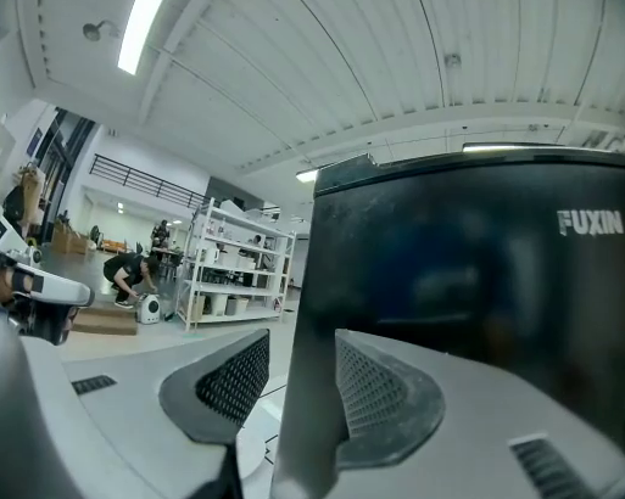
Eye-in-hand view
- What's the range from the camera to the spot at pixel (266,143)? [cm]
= 242.3
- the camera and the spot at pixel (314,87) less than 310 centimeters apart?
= Yes.
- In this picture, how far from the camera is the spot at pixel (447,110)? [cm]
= 131.7
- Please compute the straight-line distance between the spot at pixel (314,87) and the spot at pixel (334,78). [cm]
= 22.2
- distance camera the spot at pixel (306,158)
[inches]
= 96.3
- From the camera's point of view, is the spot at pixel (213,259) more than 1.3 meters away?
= Yes.
